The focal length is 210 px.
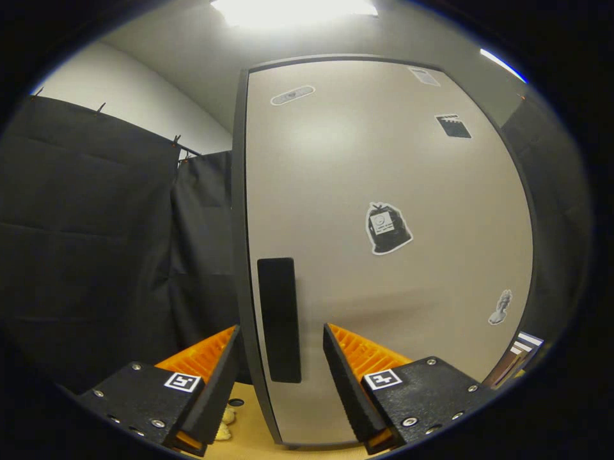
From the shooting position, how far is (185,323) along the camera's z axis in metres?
0.804

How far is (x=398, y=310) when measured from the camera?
0.161 m

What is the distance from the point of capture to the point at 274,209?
0.629 feet

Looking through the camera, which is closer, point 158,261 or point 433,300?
point 433,300

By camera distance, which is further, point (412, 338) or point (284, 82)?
point (284, 82)

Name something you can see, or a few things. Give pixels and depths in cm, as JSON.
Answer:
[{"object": "tall beige cabinet door", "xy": [382, 179], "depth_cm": 18.1}]

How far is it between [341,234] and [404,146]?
0.124m

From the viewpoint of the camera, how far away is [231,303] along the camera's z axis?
2.924 ft

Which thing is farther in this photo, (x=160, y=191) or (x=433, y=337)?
(x=160, y=191)

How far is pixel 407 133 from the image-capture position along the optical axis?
18.3 centimetres

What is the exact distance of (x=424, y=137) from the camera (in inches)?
7.04

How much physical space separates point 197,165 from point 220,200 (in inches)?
12.17

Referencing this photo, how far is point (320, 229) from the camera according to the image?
18.3 cm

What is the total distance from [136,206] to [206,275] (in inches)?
21.08

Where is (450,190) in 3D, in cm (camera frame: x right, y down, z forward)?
(14.2, -4.5, 16.7)

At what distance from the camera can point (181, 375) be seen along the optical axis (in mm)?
57

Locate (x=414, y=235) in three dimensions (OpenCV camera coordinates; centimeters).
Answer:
(9.6, 0.5, 16.9)

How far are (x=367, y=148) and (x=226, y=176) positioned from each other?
104.7 cm
